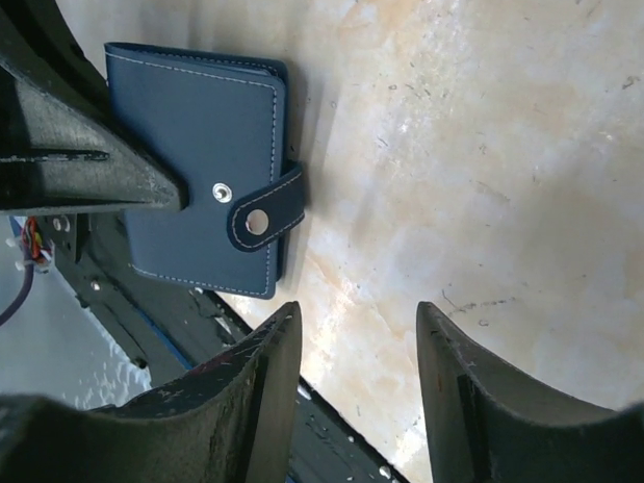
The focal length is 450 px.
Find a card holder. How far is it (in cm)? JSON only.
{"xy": [201, 101], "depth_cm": 17.5}
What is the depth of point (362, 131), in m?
0.175
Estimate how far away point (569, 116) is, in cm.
13.1
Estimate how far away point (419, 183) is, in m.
0.166
